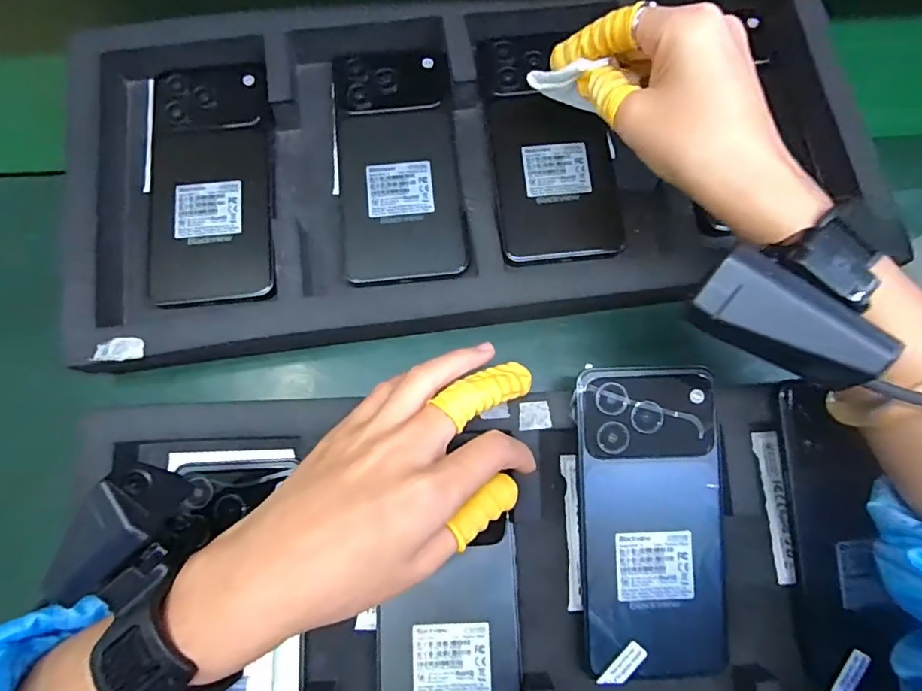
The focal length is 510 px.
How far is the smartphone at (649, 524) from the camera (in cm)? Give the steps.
Edges: (645, 370), (657, 678)
Physical size across the line of sight ≈ 16.4 cm
Size in the image = √((657 - 645)² + (678 - 370)²) = 308 px
Distance = focal length × physical size / size in the image = 510 × 16.4 / 308 = 27.2 cm
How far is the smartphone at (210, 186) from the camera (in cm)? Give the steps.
Edges: (210, 66), (213, 304)
Physical size across the line of sight ≈ 14.8 cm
Size in the image = √((213 - 210)² + (304 - 66)²) = 238 px
Distance = focal length × physical size / size in the image = 510 × 14.8 / 238 = 31.7 cm
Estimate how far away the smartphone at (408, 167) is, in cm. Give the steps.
Edges: (389, 51), (408, 282)
Physical size across the line of sight ≈ 14.6 cm
Size in the image = √((408 - 389)² + (282 - 51)²) = 232 px
Distance = focal length × physical size / size in the image = 510 × 14.6 / 232 = 32.1 cm
